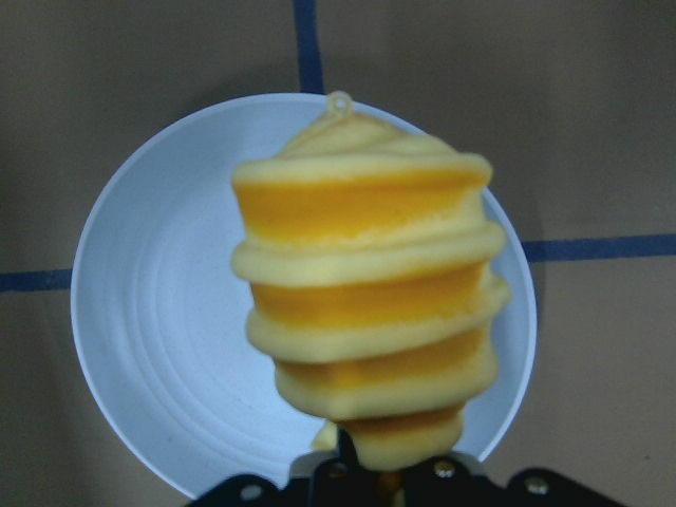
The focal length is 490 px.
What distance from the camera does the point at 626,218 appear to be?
216 mm

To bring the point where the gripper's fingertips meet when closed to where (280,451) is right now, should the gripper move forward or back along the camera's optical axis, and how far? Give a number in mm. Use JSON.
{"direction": "forward", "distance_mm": 92}

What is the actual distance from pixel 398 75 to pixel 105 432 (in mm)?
236

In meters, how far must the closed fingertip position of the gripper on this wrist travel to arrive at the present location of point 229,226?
0.12

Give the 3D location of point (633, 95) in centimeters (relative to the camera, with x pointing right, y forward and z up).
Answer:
(12.2, 20.4, 6.6)

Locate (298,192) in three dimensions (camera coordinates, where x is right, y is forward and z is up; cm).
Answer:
(-0.9, 10.2, 1.3)

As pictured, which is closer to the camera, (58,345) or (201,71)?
(201,71)

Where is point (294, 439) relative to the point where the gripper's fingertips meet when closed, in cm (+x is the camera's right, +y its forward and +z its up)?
(-3.5, 9.2, -3.8)

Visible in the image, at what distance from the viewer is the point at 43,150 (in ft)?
0.75

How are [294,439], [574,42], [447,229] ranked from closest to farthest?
[447,229]
[574,42]
[294,439]

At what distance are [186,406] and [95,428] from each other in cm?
5.8

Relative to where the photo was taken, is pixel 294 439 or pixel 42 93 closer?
pixel 42 93

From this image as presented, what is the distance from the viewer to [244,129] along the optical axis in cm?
20.2

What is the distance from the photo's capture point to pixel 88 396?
0.851ft

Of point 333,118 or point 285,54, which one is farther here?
point 285,54

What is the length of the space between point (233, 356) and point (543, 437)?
0.16m

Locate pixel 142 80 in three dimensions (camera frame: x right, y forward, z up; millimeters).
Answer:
(-88, 217, 76)

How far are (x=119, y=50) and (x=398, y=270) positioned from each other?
0.595ft

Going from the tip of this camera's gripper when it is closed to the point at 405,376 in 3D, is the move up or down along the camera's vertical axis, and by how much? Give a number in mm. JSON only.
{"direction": "up", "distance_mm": 30}

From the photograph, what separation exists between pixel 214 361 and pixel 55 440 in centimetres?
10.7

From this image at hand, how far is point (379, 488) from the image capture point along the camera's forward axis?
0.382ft

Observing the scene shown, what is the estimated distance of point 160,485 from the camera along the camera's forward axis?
0.886ft

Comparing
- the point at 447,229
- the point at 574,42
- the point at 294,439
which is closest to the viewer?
the point at 447,229

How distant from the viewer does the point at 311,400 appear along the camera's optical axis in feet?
0.37

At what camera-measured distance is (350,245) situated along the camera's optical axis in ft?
0.34

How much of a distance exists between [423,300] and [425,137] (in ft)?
0.13

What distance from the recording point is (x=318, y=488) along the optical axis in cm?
10.8
